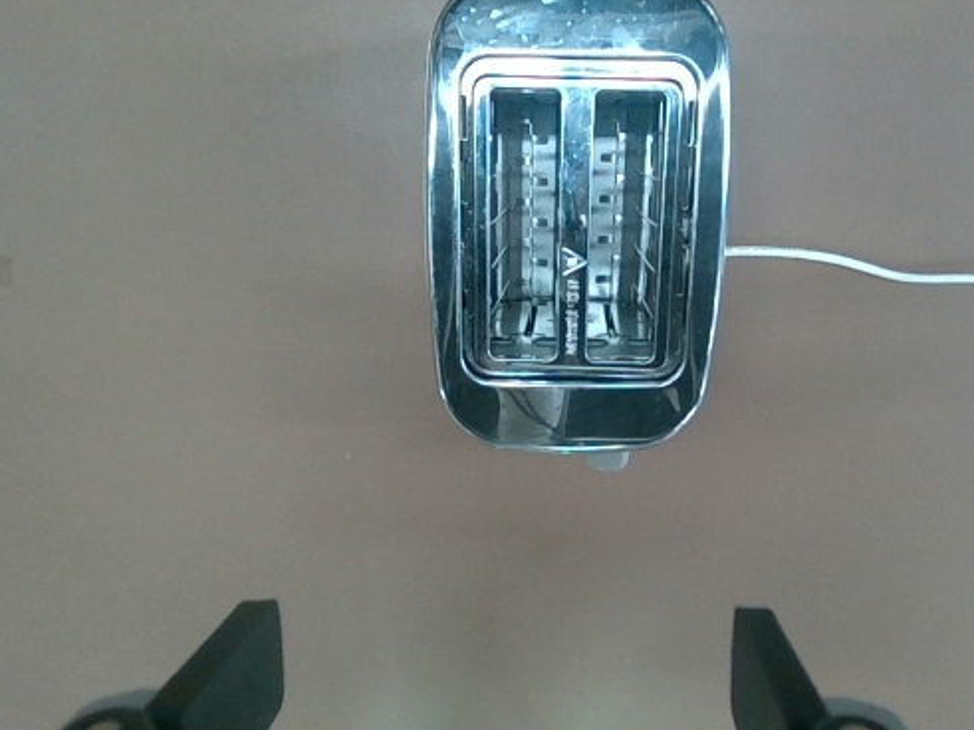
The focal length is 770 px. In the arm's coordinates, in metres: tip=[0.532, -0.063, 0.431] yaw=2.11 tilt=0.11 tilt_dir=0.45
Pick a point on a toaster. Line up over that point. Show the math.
Toaster: pixel (576, 292)
Going straight down, the gripper lands at: (544, 344)
Gap right in the image: about 0.018 m
Gap up in the image: about 0.030 m
Image right, in the arm's axes = (cos(yaw), sin(yaw)) = (cos(2.11), sin(2.11)) = (-0.513, 0.858)
Image up, in the arm's axes = (-sin(yaw), cos(yaw)) = (-0.858, -0.513)
Move = gap right * image right + gap up * image up = 0.018 * (-0.513, 0.858) + 0.030 * (-0.858, -0.513) = (-0.035, 0.000) m
Goal = tip + move = (0.532, -0.063) + (-0.035, 0.000) = (0.497, -0.063) m
Length of the move = sqrt((-0.035)^2 + 0.000^2) = 0.035 m
Lined up already (within 0.02 m)? 0.035 >= 0.02, so no
